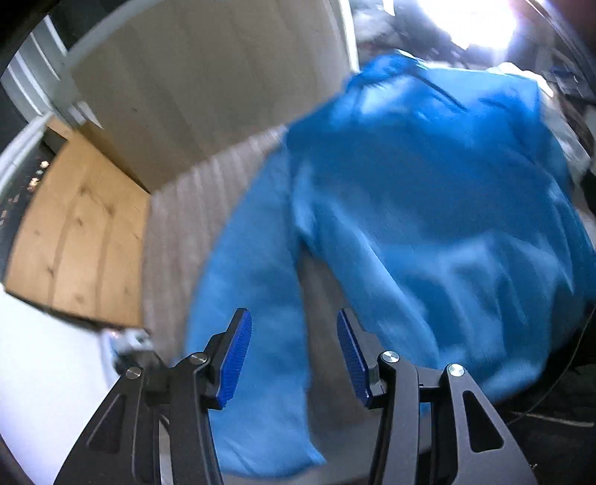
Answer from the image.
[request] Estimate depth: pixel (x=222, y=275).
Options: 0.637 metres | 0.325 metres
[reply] 0.325 metres
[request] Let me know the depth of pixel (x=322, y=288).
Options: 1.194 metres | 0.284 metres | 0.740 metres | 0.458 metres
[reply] 0.284 metres
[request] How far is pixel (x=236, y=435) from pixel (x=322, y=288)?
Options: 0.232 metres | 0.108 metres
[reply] 0.232 metres
